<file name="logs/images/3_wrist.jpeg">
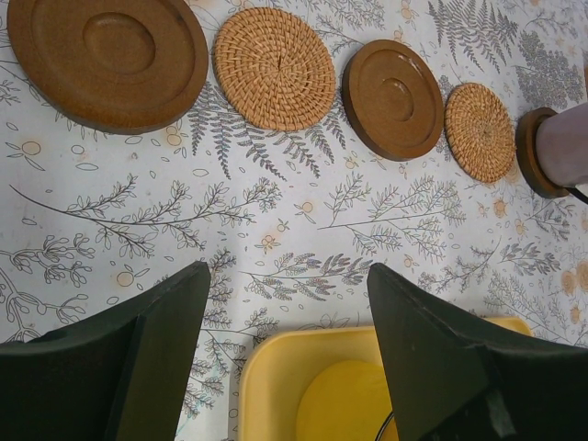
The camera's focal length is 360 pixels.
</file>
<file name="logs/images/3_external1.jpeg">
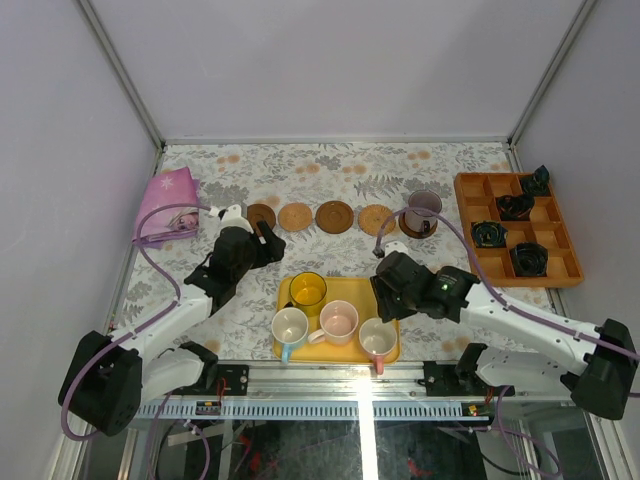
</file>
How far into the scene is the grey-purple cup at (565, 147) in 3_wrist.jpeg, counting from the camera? It's about 37.0 cm away.
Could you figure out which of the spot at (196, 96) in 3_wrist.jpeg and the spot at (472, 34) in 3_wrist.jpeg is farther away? It would be the spot at (472, 34) in 3_wrist.jpeg.
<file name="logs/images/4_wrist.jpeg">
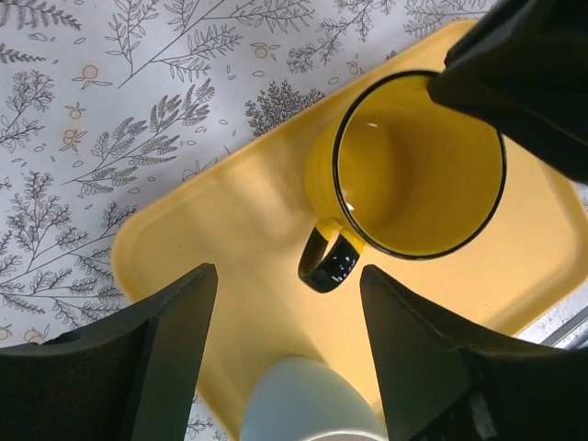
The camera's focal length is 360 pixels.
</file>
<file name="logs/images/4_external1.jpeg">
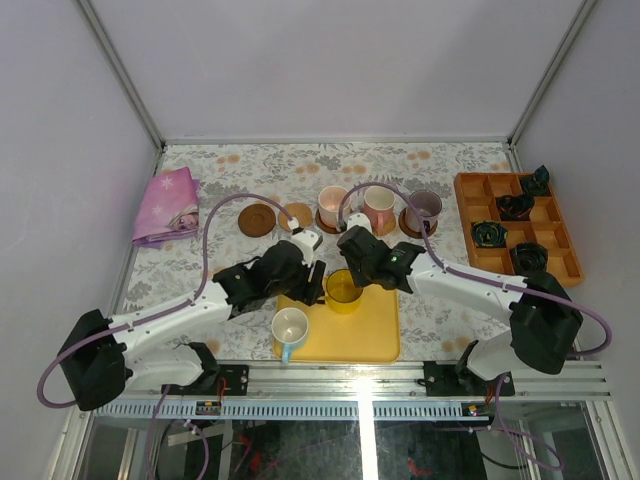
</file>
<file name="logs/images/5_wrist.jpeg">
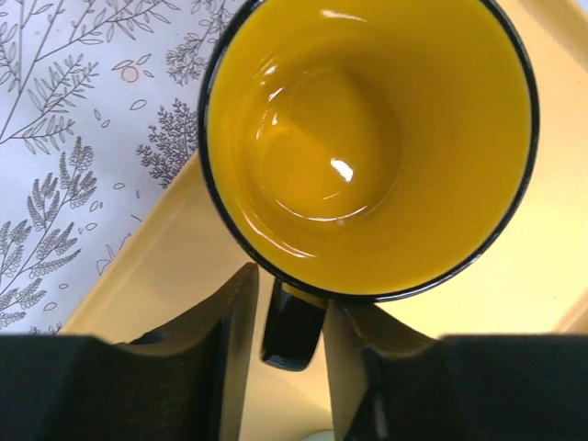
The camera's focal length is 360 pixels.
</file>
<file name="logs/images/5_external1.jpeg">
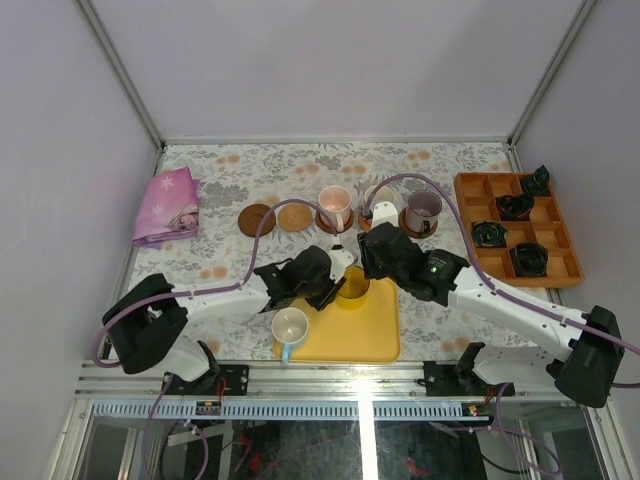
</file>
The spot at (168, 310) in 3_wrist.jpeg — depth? Its depth is about 10.1 cm.
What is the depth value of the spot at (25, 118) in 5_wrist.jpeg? I'd say 16.5 cm.
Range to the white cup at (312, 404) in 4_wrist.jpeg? Maybe 16.7 cm.
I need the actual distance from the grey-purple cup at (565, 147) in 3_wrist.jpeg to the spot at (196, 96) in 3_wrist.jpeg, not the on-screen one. My estimate is 37.5 cm.
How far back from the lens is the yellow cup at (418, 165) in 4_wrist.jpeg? Close to 23.6 cm.
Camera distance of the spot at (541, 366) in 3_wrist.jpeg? Maybe 4.7 cm.
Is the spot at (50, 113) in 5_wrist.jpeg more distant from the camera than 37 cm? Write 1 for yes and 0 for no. 0
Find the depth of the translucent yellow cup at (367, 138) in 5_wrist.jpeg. Approximately 15.9 cm.
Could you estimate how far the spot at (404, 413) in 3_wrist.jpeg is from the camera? Roughly 10.2 cm from the viewpoint.
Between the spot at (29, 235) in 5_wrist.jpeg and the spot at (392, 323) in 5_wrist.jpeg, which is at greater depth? The spot at (29, 235) in 5_wrist.jpeg, I'd say.
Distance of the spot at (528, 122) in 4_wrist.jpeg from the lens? 13.6 cm from the camera.
